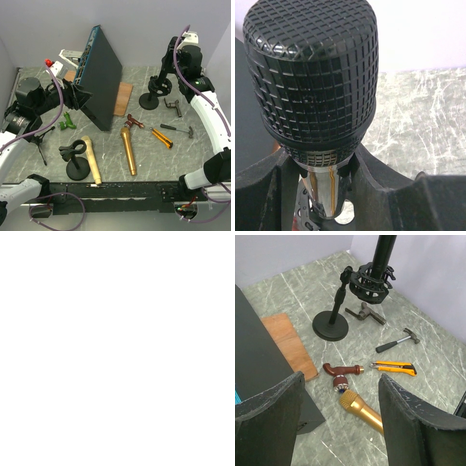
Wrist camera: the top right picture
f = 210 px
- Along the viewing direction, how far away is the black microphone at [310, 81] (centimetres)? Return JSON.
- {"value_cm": 6.0}
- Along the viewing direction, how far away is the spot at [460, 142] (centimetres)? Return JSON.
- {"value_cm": 48.0}
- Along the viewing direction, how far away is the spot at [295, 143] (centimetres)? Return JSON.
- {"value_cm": 8.0}
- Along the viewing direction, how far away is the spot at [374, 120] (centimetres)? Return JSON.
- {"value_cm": 51.8}
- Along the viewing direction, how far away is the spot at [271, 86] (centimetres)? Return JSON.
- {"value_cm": 6.2}
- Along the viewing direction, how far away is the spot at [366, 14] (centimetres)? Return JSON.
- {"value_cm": 6.7}
